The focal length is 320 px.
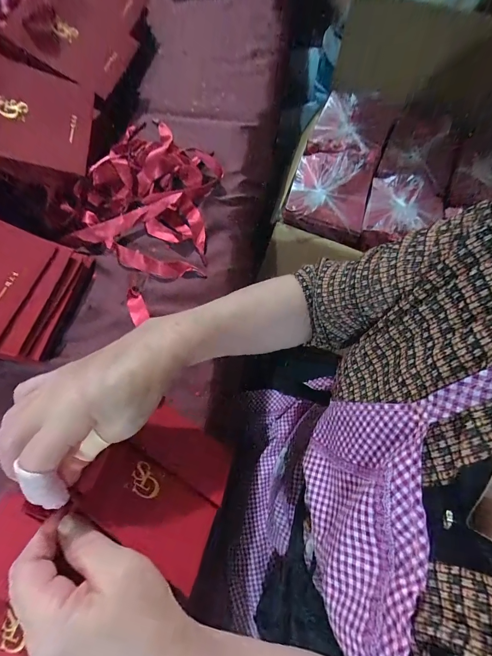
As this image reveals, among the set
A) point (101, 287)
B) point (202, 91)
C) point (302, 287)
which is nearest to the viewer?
point (302, 287)

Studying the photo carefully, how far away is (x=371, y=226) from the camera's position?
0.558 m

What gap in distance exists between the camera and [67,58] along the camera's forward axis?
460 mm

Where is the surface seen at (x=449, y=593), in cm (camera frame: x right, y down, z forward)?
(11.2, 14.6, 17.7)

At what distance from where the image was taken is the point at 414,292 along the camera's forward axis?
0.238 meters

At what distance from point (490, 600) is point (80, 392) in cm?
24.6

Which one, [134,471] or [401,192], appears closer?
[134,471]

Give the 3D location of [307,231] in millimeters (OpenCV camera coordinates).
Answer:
(110, -173, 577)

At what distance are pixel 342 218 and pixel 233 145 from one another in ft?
0.758

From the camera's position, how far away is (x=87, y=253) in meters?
0.435

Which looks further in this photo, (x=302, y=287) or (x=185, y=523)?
(x=302, y=287)

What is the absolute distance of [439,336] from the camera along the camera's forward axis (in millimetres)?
219

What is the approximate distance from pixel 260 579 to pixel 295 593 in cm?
7.1

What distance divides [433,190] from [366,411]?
596mm

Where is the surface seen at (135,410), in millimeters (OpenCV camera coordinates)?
(-75, 56, 218)

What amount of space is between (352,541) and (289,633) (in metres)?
0.239

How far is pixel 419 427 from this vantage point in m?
0.211

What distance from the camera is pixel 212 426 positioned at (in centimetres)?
54.3

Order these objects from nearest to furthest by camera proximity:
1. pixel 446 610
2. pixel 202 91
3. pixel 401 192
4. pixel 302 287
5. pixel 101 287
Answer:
pixel 446 610, pixel 302 287, pixel 101 287, pixel 401 192, pixel 202 91

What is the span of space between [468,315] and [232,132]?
487 mm

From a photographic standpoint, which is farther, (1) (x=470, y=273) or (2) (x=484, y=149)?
(2) (x=484, y=149)

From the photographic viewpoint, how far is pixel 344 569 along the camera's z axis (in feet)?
0.757

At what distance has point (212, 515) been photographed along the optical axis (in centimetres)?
27.8
